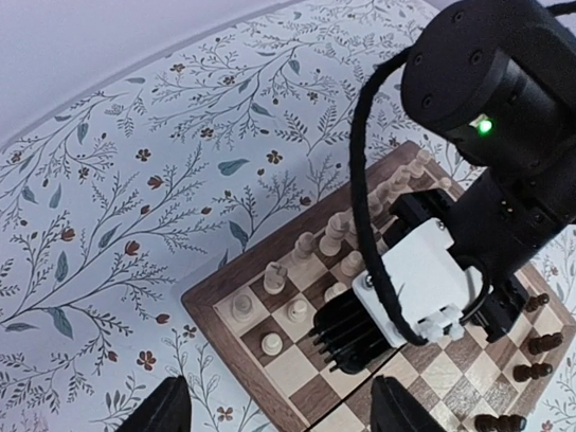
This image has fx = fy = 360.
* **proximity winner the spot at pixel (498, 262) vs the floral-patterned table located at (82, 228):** The spot at pixel (498, 262).
